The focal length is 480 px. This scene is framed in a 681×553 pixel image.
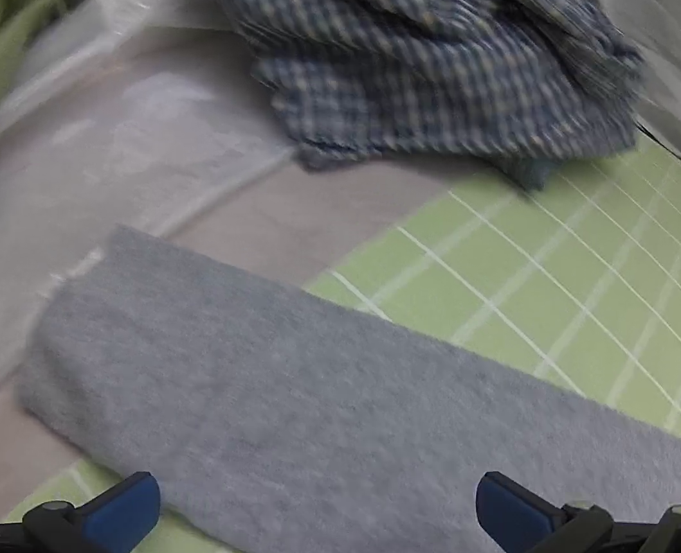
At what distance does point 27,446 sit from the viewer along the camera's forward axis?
15.0 centimetres

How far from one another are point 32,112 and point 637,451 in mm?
379

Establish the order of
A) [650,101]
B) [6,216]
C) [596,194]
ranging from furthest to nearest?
1. [650,101]
2. [596,194]
3. [6,216]

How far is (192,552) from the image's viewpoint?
13.9 centimetres

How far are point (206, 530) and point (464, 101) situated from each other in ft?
0.794

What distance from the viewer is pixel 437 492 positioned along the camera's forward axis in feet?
0.531

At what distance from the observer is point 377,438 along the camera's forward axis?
0.173 meters

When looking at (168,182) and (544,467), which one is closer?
(544,467)

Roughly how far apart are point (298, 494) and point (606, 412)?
0.490 feet

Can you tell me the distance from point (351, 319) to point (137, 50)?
0.833ft

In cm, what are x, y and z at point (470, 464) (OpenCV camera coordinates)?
(5.2, 7.1, 17.1)

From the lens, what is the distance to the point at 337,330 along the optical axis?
0.198 meters

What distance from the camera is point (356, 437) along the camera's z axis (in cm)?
17.2

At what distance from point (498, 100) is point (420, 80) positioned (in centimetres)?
4.4

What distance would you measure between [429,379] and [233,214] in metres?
0.122

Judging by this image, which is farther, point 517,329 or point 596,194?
point 596,194

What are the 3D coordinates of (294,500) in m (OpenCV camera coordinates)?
(-0.016, 0.078, 0.153)

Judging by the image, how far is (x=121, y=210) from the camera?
21.8cm

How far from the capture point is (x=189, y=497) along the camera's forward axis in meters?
0.147

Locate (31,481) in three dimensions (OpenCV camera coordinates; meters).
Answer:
(-0.118, 0.073, 0.142)

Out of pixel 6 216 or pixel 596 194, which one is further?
pixel 596 194

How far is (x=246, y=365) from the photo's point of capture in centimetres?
18.2

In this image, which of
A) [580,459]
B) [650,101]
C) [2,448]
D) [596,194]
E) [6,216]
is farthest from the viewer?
[650,101]
